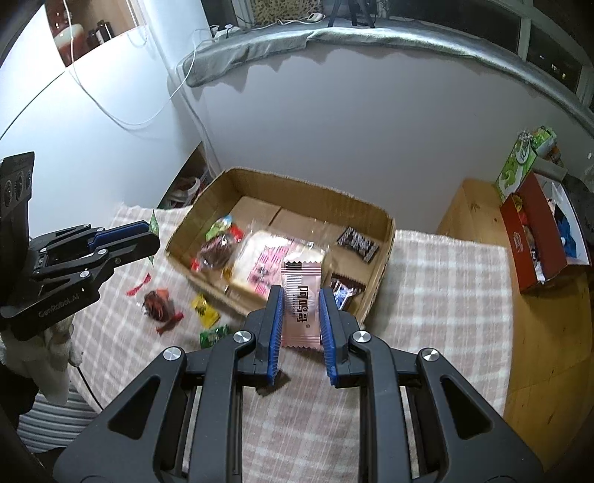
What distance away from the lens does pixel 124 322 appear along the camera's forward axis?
0.287 meters

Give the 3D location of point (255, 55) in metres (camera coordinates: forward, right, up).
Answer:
(0.463, -0.113, 0.475)

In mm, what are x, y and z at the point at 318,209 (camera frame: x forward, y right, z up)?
(311, 28, 35)

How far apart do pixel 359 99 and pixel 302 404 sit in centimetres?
66.4

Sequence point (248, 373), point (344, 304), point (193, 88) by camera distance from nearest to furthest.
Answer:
point (248, 373) → point (344, 304) → point (193, 88)

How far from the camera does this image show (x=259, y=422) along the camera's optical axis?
0.197m

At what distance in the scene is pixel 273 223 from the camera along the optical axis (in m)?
0.336

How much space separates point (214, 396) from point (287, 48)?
2.100 feet

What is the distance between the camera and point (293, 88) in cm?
54.3

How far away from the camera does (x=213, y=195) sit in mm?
328

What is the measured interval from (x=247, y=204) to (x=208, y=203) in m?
0.065

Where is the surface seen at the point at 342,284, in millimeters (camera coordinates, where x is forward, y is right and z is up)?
(254, 51, -56)

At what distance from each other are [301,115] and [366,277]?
0.538 metres

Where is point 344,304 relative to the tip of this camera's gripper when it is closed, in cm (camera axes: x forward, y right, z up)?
(10.9, 4.9, -3.9)

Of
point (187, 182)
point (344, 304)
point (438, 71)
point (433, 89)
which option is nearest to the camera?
point (344, 304)

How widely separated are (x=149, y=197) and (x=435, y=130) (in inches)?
34.34

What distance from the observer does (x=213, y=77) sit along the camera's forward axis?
530 mm

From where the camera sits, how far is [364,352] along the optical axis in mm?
69

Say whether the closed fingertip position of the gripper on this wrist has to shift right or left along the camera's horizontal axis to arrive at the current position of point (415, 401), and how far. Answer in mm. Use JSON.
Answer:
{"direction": "right", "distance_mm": 38}

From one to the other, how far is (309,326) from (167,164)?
2.368ft

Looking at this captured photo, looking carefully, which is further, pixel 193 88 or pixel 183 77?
pixel 193 88

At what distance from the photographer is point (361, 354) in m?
0.070

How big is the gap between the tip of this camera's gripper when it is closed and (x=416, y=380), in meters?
0.082

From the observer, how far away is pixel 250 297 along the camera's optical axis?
0.257 m

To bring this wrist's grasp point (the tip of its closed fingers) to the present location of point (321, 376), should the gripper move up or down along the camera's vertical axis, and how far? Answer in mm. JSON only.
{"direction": "down", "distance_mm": 123}

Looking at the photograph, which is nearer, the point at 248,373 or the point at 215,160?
the point at 248,373

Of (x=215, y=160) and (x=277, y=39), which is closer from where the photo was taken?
(x=277, y=39)
